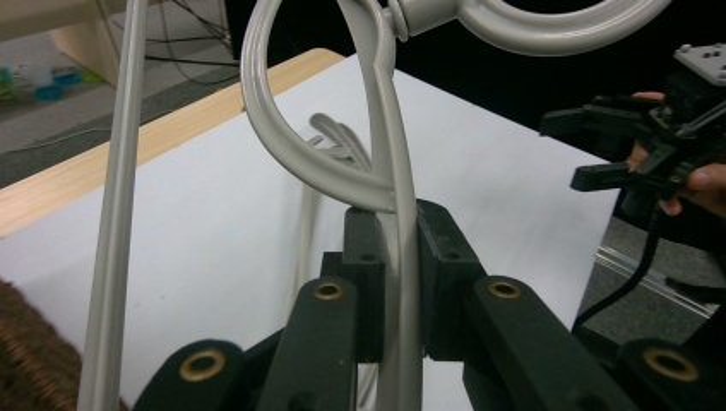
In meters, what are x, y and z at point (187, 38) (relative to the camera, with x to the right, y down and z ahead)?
(-0.948, -0.903, 1.991)

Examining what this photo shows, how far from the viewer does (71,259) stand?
360 mm

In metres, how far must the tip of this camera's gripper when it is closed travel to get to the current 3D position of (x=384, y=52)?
0.057

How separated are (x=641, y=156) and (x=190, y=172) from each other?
0.482m

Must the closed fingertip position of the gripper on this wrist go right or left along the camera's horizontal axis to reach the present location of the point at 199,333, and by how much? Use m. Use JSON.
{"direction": "left", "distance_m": 0.155}

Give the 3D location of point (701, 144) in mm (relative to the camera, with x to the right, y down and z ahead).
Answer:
(280, -51, 306)

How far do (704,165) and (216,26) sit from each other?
2192 millimetres

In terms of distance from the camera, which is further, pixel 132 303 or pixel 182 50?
pixel 182 50

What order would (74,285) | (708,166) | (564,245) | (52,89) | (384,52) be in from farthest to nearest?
(52,89) > (564,245) > (74,285) > (708,166) > (384,52)

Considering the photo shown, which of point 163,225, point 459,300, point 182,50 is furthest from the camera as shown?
point 182,50

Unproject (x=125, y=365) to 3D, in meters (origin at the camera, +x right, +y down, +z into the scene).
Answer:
(-0.196, 0.132, 0.305)

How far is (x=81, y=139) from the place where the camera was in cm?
147.6

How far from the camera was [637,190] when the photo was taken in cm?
31.9

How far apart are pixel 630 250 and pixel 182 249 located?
145.6cm

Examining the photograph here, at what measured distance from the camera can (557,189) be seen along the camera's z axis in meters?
0.512

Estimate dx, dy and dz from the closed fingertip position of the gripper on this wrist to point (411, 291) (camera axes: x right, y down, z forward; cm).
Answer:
(0.2, 1.3, -2.6)

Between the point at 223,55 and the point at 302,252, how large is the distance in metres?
1.876

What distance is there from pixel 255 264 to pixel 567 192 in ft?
1.381

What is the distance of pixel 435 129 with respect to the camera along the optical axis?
57.6cm

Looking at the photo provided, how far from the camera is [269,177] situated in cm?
46.9

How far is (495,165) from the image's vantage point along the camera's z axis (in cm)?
53.4

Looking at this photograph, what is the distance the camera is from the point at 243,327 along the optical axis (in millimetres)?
337

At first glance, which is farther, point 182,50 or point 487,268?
point 182,50

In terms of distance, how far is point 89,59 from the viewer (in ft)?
5.552

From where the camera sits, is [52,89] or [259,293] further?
[52,89]

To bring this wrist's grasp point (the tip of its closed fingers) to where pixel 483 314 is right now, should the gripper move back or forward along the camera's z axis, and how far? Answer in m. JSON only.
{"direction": "back", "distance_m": 0.050}

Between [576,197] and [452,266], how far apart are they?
1.681 feet
